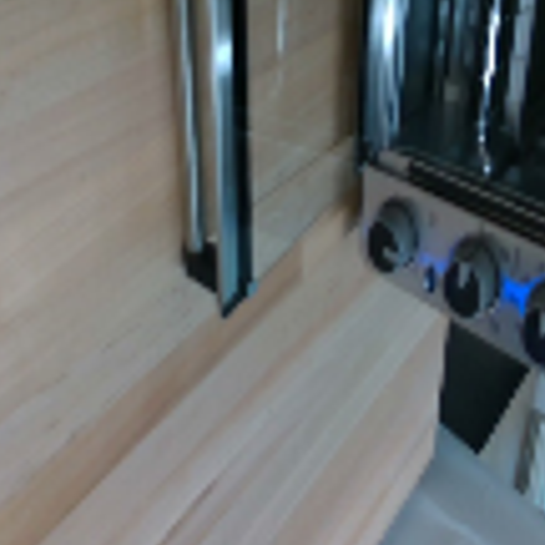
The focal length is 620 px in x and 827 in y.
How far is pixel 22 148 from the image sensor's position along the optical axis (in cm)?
29.4

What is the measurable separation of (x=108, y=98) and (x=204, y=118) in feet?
0.165

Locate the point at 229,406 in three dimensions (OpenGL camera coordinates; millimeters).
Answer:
(-32, -76, -470)

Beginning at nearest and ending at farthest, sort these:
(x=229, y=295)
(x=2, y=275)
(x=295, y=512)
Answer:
1. (x=2, y=275)
2. (x=229, y=295)
3. (x=295, y=512)

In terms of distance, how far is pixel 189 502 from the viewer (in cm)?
46.0

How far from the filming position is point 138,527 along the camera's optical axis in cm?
42.2

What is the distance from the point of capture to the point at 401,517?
0.849m

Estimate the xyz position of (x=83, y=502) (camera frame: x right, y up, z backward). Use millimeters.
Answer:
(-114, -104, -376)

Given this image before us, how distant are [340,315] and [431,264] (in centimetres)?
11.4

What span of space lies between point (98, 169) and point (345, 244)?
272 mm

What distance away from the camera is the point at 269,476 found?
541mm

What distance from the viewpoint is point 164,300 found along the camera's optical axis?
1.276 ft

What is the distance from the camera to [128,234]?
13.96 inches

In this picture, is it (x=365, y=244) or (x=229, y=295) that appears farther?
(x=365, y=244)

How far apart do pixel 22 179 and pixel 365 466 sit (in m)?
0.503

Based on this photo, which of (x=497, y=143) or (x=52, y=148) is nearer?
(x=52, y=148)

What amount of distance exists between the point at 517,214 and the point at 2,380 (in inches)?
13.14

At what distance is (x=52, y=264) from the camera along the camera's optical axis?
1.053 ft

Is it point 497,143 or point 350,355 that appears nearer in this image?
point 497,143

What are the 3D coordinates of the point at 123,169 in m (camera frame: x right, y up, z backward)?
(-0.082, 0.042, -0.341)

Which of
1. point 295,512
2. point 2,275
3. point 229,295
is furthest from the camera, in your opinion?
point 295,512

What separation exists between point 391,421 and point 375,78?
35.9 centimetres

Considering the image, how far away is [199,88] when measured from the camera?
339 mm
